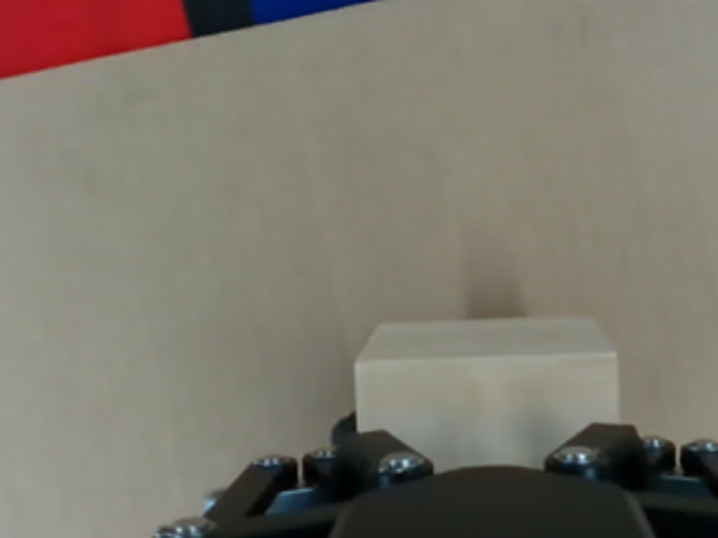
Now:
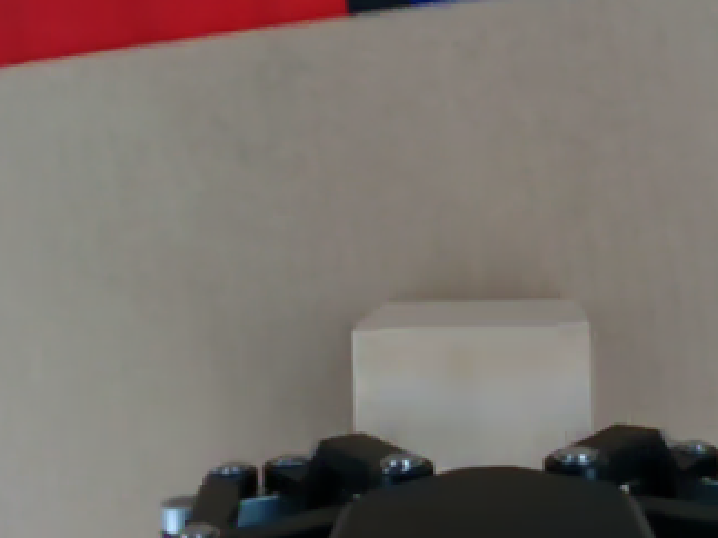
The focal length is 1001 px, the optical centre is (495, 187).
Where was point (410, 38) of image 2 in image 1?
[254, 57]
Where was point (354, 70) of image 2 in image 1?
[200, 92]
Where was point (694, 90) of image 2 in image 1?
[543, 93]
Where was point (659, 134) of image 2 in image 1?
[510, 140]
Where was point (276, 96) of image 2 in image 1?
[124, 123]
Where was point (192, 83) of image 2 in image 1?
[38, 115]
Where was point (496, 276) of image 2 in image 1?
[357, 291]
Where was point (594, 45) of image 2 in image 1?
[440, 54]
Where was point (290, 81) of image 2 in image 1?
[136, 107]
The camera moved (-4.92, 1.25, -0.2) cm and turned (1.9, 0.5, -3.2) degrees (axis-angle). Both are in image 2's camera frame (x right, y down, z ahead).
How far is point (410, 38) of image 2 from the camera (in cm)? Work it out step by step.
In image 1: (254, 57)
Lens distortion: small
Without the rotation = (254, 57) rotated by (-1.9, -0.5, 3.2) degrees = (252, 77)
Disparity in x = 252 - 410 = -158 px
Pixels from centre = 252 - 495 = -243 px
Depth = (focal length * move right - pixels from centre * move ahead) / disparity = (1001 * (-4.92) - (-243) * (-0.2)) / (-158) = (-4924.92 - 48.6) / (-158) = -4973.52 / (-158) = 31.5 cm
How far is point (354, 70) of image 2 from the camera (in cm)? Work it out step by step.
In image 1: (200, 92)
Lens distortion: small
Without the rotation = (200, 92) rotated by (-1.9, -0.5, 3.2) degrees = (196, 109)
Disparity in x = 196 - 354 = -158 px
Pixels from centre = 196 - 495 = -299 px
Depth = (focal length * move right - pixels from centre * move ahead) / disparity = (1001 * (-4.92) - (-299) * (-0.2)) / (-158) = (-4924.92 - 59.8) / (-158) = -4984.72 / (-158) = 31.5 cm
